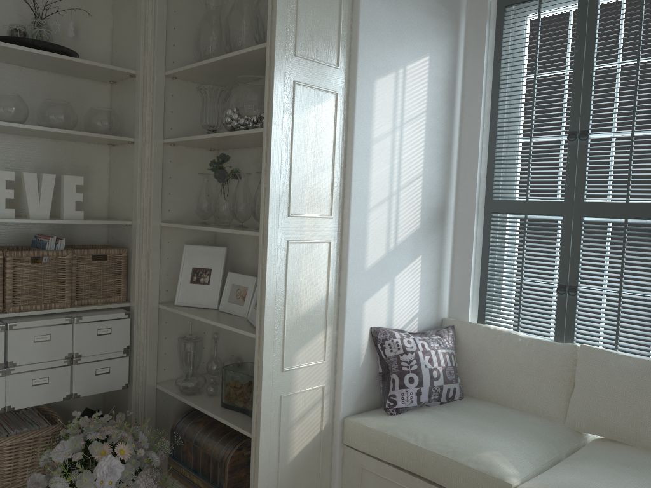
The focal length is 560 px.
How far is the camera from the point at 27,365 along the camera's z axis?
2.44m

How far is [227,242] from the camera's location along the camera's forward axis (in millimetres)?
2954

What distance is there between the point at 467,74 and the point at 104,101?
1.89 meters

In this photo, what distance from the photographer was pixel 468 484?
1978 millimetres

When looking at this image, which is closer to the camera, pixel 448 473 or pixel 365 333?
pixel 448 473

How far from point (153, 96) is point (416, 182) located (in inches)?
52.4

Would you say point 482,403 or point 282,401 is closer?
point 282,401

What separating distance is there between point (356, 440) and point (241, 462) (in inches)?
20.0

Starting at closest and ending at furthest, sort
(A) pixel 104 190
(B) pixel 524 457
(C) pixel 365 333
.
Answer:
(B) pixel 524 457
(C) pixel 365 333
(A) pixel 104 190

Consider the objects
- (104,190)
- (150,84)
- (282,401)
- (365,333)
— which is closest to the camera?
(282,401)

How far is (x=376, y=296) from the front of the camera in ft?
8.24

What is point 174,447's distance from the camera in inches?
105

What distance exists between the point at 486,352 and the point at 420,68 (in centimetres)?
136

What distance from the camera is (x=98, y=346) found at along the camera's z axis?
8.66 ft

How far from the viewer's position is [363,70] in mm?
2347

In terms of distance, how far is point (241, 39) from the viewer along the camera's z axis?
2.51 m

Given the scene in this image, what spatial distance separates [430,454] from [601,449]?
665 mm

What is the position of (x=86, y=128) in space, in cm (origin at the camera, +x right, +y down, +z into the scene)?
(-115, -56, 272)

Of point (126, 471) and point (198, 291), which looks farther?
point (198, 291)

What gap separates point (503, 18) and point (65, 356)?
2.57m

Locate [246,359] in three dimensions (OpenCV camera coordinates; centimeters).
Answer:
(-40, 58, 285)

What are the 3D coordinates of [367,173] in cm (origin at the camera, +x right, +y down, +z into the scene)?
(18, -30, 241)

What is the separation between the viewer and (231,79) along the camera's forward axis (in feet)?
9.07
